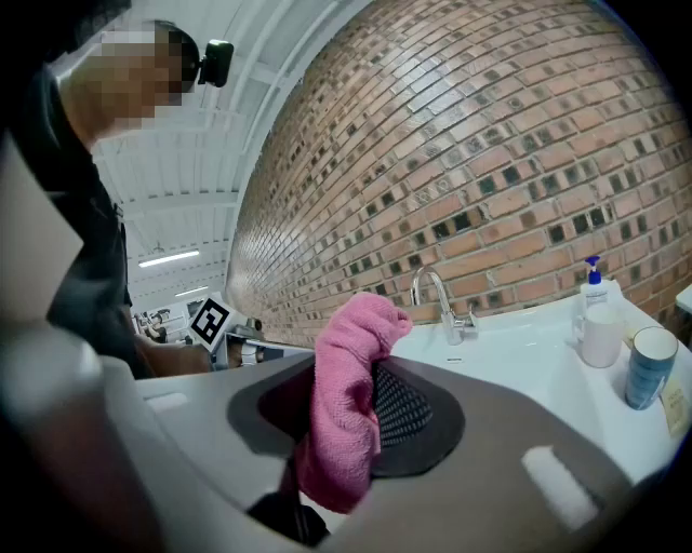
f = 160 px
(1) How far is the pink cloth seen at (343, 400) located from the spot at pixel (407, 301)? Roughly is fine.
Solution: 56 centimetres
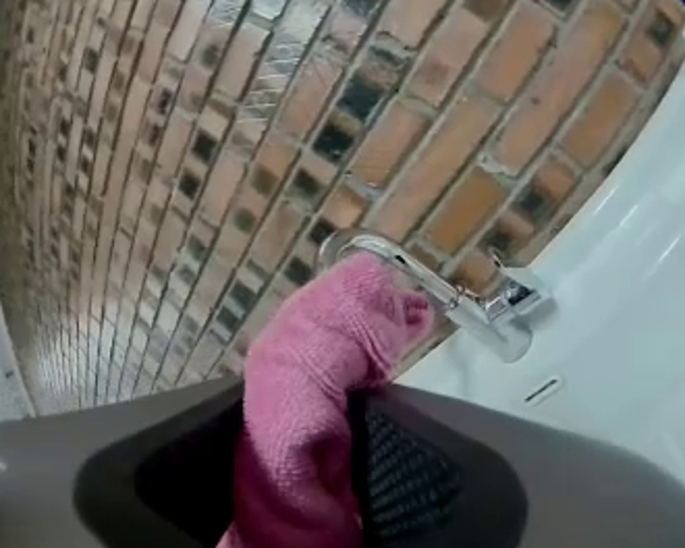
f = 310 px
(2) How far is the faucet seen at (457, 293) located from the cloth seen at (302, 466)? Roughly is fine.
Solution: 30 centimetres
